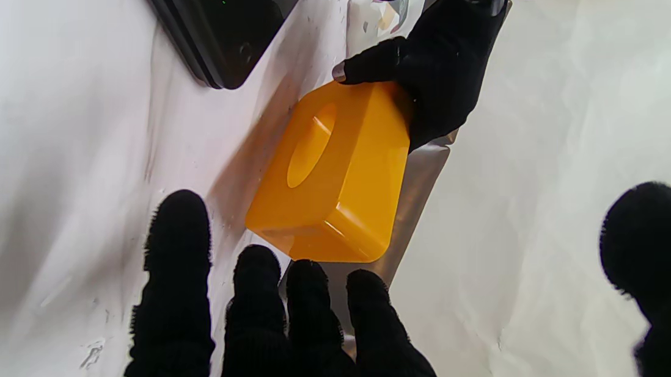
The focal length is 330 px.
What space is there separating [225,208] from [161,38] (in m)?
0.156

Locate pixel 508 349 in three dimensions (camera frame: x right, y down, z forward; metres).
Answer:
(0.268, 0.252, 0.522)

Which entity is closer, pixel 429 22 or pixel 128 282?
pixel 128 282

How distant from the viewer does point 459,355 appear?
1.723ft

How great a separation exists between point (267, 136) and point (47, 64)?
0.197 m

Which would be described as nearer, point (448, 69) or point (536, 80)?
point (448, 69)

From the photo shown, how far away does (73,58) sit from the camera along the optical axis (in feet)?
0.398

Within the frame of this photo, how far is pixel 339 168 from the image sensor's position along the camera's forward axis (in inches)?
9.19

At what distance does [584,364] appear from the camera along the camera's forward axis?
1.662 feet

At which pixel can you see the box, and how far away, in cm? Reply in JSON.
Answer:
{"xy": [333, 174], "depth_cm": 23.4}

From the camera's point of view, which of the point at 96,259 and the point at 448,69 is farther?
the point at 448,69

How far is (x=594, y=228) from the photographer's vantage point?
22.97 inches

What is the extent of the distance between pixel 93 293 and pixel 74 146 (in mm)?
87

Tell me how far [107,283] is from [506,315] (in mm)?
562

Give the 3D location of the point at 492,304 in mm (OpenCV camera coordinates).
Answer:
(256, 190, 549)

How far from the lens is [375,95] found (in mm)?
267

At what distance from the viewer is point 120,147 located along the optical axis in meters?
0.156

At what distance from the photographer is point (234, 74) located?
18.4 centimetres
